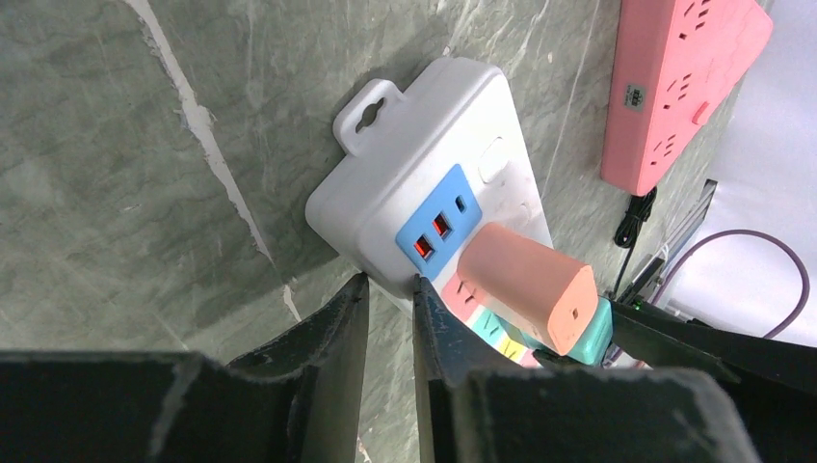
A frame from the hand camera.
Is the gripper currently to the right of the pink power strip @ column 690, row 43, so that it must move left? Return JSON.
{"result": false}
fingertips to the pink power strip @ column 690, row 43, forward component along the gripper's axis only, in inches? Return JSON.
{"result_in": 5.8}
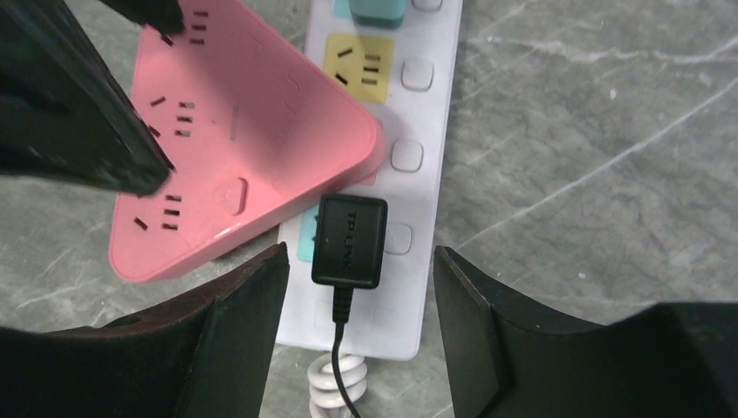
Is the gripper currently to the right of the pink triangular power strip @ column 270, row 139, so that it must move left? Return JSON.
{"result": true}
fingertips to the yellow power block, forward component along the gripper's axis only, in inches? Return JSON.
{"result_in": 3.8}
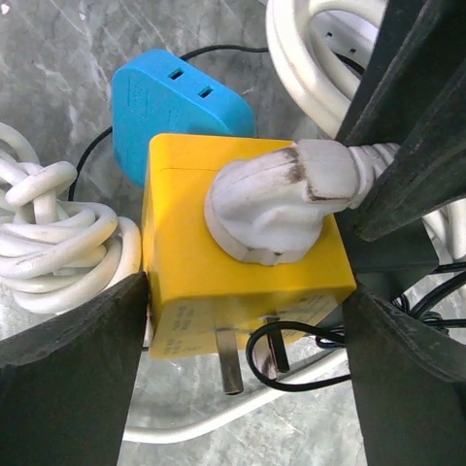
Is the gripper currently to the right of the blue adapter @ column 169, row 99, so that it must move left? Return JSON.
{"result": true}
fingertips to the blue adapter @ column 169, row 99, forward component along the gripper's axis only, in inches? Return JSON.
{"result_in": 1.8}
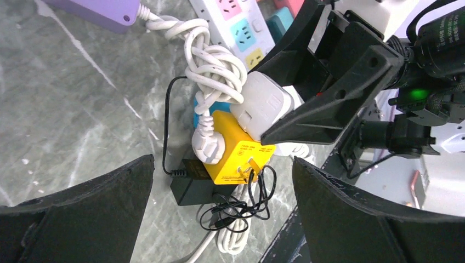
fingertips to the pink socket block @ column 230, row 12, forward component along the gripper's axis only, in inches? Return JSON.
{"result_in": 8.6}
